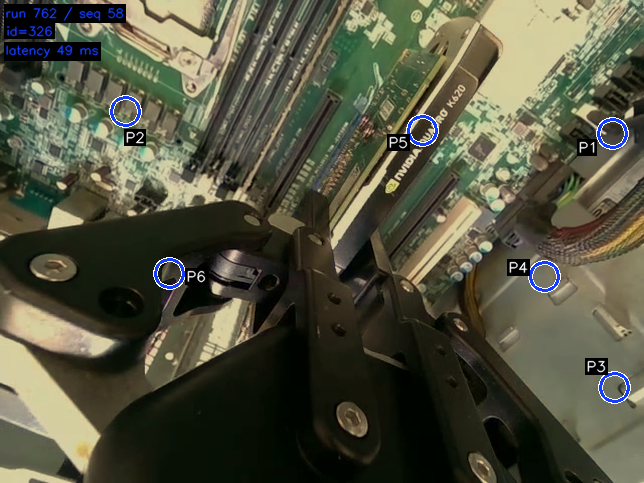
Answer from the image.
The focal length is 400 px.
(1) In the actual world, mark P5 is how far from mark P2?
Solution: It's about 17.3 centimeters.
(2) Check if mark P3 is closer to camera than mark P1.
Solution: yes
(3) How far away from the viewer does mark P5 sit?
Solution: Around 11.8 centimeters.
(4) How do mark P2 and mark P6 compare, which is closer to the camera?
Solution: I'd say mark P6.
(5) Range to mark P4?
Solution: Estimated at 21.7 centimeters.
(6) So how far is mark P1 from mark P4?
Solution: About 8.3 centimeters apart.
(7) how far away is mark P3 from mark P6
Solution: Estimated: 17.7 centimeters.
